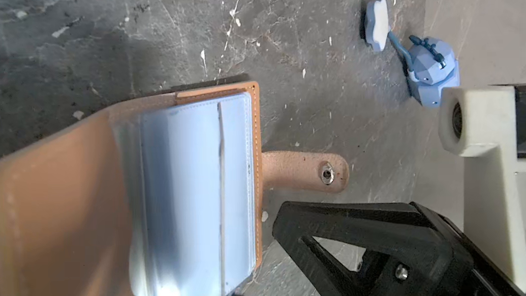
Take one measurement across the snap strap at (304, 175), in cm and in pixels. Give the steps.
Actual size ≈ 2.0 cm
Endpoints: (304, 189), (306, 152)
Apparent size = sqrt((306 - 304)^2 + (189 - 152)^2) = 37 px
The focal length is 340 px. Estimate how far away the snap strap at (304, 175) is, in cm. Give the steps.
Depth = focal length * actual size / apparent size = 340 * 2.0 / 37 = 18.4 cm
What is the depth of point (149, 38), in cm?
13.8
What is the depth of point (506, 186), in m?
0.15
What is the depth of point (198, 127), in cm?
15.0
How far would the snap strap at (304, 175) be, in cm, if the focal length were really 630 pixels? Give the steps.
Depth = focal length * actual size / apparent size = 630 * 2.0 / 37 = 34.1 cm
